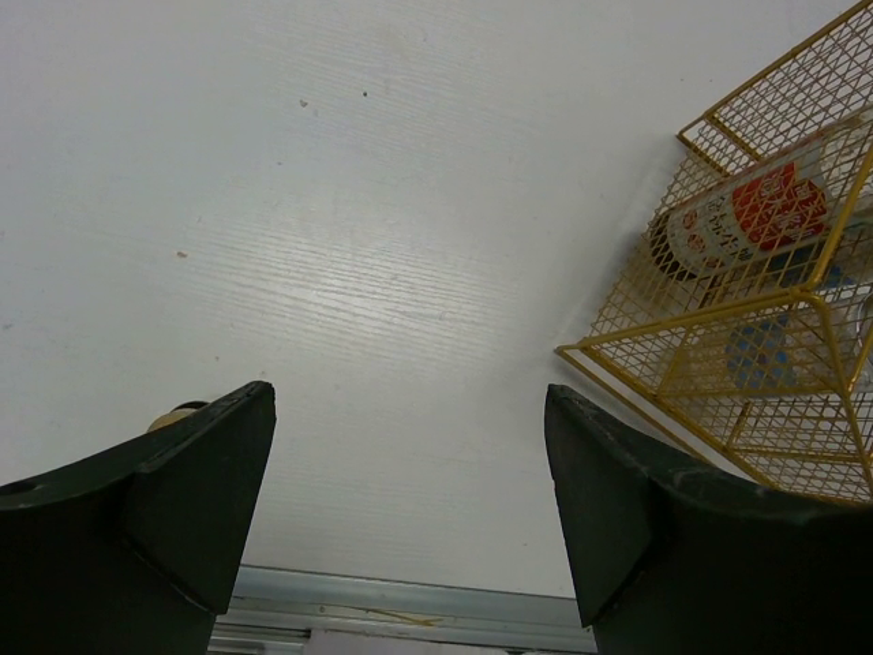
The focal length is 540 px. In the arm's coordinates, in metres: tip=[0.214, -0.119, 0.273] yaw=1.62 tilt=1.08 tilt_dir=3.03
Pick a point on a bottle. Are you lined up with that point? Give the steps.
Bottle: at (780, 205)
Spot straight below the gripper: (319, 411)
Offset right in the image ≈ 0.254 m
Offset up in the image ≈ 0.122 m
Image right, in the arm's axes = (cos(yaw), sin(yaw)) = (cos(1.62), sin(1.62)) = (-0.049, 0.999)
Image up, in the arm's axes = (-sin(yaw), cos(yaw)) = (-0.999, -0.049)
Move = offset right × image right + offset up × image up = 0.254 × (-0.049, 0.999) + 0.122 × (-0.999, -0.049) = (-0.134, 0.248) m
Target = tip + move = (0.214, -0.119) + (-0.134, 0.248) = (0.080, 0.129) m
Distance to move = √((-0.134)² + 0.248²) = 0.282 m
Lined up (within 0.02 m)? 0.282 ≥ 0.02, so no
